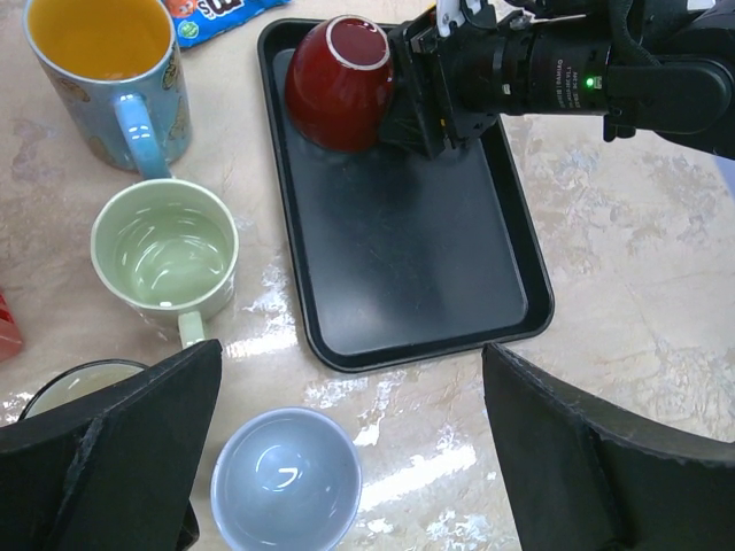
In a mirror-image copy of the picture, is the red mug at x=340, y=69 farther right than the pale blue cup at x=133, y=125?
no
If the red mug at x=340, y=69 were moved to the other side of the green mug at x=164, y=235, which way would it travel in the picture, right or left?
left
If the camera panned right, would the pale blue cup's distance from the centre of the view grow?
yes
Which word, right or left, makes 'the green mug at x=164, y=235 is not to the ___ of the gripper' false from the camera's view?
left
If you read the image row by row starting at the bottom edge, which of the pale blue cup or the green mug at x=164, y=235 comes up first?
the green mug
